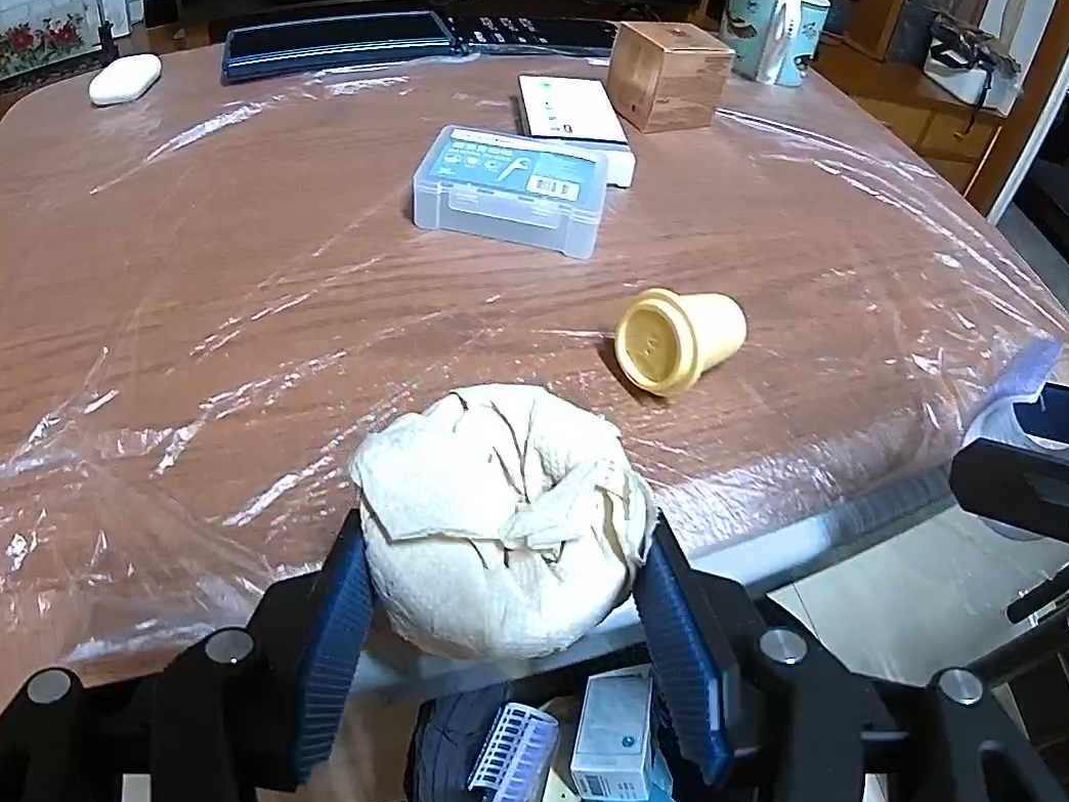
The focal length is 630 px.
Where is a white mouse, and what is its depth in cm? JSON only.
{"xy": [123, 79], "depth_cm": 33.7}
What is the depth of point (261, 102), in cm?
33.6
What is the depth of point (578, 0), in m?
1.29
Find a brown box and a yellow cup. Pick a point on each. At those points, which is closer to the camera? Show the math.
Brown box: at (671, 73), depth ~ 31.8 cm
Yellow cup: at (677, 339), depth ~ 19.9 cm
Compare the depths: 19.9 < 31.8
Closer: yellow cup
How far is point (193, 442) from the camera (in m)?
0.19
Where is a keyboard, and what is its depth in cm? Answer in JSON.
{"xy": [334, 41], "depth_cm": 37.0}
